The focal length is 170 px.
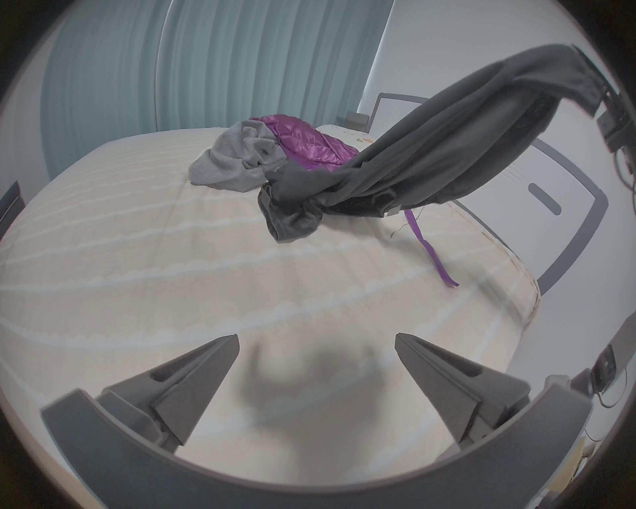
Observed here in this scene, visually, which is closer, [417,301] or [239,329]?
[239,329]

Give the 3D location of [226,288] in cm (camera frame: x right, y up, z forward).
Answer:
(-9.3, -3.5, 16.2)

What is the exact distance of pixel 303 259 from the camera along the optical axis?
21.4cm

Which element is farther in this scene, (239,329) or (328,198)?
(328,198)

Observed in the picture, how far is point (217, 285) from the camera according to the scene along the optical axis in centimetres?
16.2

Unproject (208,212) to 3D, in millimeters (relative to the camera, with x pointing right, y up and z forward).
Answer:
(-170, 66, 236)

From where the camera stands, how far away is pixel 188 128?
96.0 centimetres

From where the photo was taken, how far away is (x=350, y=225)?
0.297 m

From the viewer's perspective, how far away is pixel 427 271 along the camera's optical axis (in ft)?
0.839

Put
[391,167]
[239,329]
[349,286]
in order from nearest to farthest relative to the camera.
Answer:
[239,329] → [391,167] → [349,286]

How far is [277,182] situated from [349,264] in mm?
180

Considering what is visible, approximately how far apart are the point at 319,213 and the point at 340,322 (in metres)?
0.175

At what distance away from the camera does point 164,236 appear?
0.184 meters

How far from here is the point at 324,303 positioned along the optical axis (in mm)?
178

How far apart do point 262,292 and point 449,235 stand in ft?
1.544

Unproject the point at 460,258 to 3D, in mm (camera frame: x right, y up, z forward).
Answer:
(326, -8, 320)

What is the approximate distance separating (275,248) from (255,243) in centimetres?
2.7

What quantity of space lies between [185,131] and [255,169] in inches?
37.31

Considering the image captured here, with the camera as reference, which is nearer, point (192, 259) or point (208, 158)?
point (192, 259)

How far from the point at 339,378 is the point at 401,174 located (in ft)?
0.710

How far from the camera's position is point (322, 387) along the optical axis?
0.118 m

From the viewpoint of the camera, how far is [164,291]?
13.8 cm

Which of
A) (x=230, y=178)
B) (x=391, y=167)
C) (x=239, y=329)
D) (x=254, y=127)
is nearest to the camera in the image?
(x=239, y=329)
